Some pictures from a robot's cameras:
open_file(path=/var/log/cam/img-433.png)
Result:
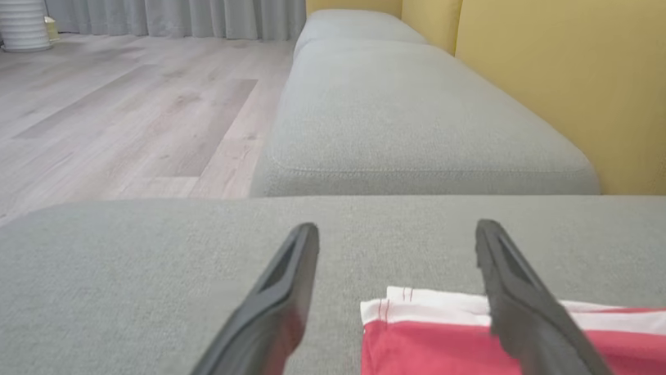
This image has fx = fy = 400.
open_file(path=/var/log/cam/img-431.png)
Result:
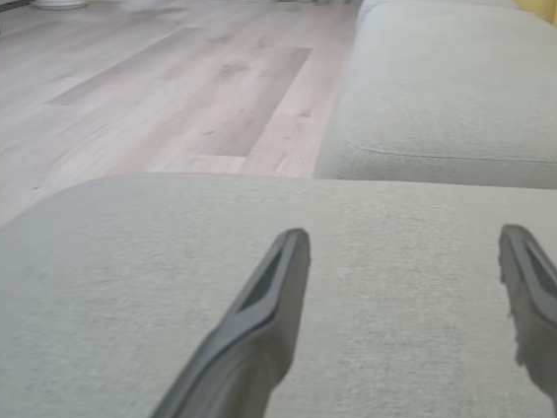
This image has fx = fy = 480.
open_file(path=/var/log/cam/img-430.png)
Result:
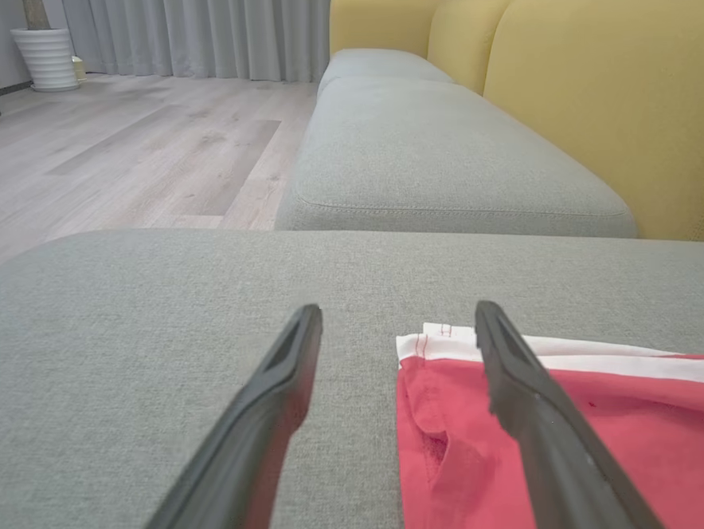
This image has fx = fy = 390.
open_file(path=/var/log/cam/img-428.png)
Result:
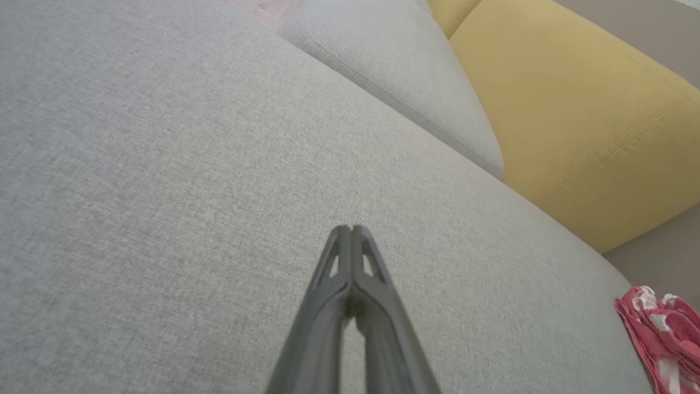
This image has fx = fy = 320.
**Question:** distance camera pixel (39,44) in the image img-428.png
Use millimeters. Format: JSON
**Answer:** {"value_mm": 189}

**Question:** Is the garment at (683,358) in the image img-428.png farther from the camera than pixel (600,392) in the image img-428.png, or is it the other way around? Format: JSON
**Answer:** {"value": "garment at (683,358) in the image img-428.png"}

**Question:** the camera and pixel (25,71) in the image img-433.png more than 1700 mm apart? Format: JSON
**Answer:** {"value": true}

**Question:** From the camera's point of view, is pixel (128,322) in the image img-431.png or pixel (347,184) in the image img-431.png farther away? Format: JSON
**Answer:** {"value": "pixel (347,184) in the image img-431.png"}

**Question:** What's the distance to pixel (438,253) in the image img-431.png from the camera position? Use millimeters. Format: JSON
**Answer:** {"value_mm": 315}

